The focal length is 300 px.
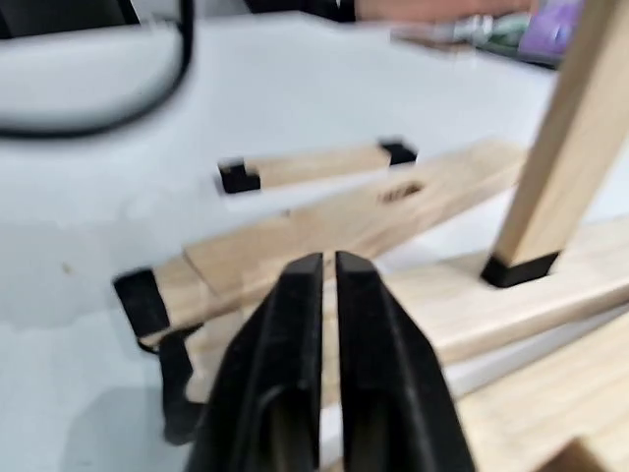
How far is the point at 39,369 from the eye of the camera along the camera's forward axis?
11.3 centimetres

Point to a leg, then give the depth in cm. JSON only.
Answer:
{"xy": [560, 147], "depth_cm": 8.2}

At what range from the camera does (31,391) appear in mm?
107

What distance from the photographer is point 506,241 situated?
0.354 ft

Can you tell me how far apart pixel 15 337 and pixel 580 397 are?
209 mm

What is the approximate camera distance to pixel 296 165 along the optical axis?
21.1 cm

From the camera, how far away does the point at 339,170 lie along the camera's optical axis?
219mm

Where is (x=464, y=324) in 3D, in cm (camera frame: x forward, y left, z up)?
(10.9, -5.3, -2.7)

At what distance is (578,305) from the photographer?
11.8cm

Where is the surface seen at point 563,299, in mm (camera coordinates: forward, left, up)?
(116, -96, -19)

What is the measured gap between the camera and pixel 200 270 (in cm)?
13.0

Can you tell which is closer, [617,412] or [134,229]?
[617,412]

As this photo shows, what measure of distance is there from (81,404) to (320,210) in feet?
0.423

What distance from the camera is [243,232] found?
0.148 m

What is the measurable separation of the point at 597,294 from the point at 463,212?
0.270ft

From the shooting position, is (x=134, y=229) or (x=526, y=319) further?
(x=134, y=229)

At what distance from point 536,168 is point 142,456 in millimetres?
151

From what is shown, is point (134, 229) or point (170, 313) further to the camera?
point (134, 229)
